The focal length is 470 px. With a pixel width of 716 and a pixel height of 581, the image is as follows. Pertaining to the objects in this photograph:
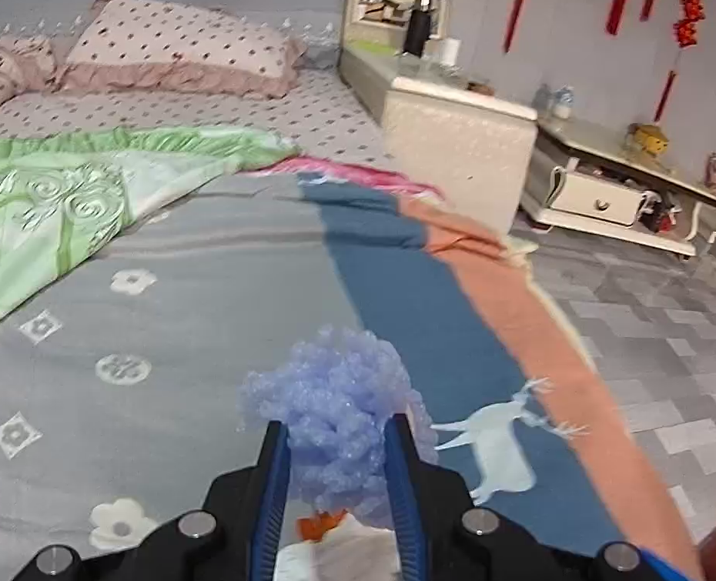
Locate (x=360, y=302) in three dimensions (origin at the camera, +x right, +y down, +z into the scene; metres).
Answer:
(0.003, 0.012, 0.482)

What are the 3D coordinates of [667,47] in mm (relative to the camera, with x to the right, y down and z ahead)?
(1948, -1549, 2212)

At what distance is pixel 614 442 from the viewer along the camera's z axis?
37.8 centimetres

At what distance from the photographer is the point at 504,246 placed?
0.590 meters

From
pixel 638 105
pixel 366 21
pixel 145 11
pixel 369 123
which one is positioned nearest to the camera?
pixel 369 123

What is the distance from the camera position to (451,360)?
1.401 feet

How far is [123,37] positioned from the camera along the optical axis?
122.7 cm

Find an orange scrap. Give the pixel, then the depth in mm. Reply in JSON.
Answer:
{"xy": [317, 523], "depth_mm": 268}

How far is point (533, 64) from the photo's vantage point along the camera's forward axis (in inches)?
87.49

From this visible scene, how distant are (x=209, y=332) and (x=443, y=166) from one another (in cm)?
97.3

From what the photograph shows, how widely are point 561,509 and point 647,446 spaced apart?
1042mm

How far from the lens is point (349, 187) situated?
67.1cm

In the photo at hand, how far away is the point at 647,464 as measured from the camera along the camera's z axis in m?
0.370

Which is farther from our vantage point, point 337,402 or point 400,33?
point 400,33

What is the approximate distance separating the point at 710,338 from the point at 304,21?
2.163m

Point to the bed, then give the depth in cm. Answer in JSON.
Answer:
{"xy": [42, 425], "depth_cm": 29.3}

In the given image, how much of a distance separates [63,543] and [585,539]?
1.194 ft

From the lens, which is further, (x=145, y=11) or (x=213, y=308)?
(x=145, y=11)

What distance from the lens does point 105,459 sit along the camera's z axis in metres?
0.287
